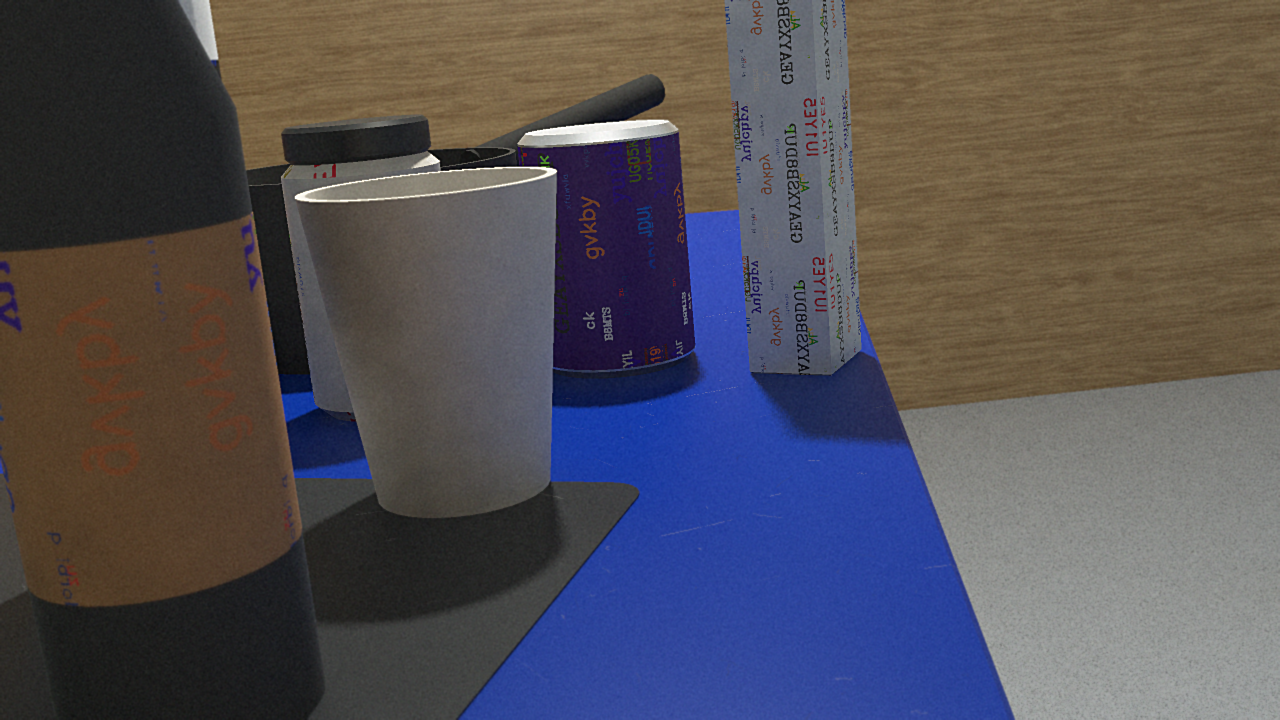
<question>In terms of distance from the camera, does pixel (59, 598) exceed the cup @ (443, 330)?</question>
<answer>No.</answer>
<question>From the camera, how far is pixel (647, 114) in cm? Round it.</question>
<answer>300cm.</answer>
<question>Is pixel (694, 310) nearer to the camera than the can @ (617, 247), or the other way round?</question>
<answer>The can @ (617, 247).</answer>
<question>Can you measure the can @ (617, 247) to pixel (1096, 529) in cm? Round it.</question>
<answer>203cm.</answer>
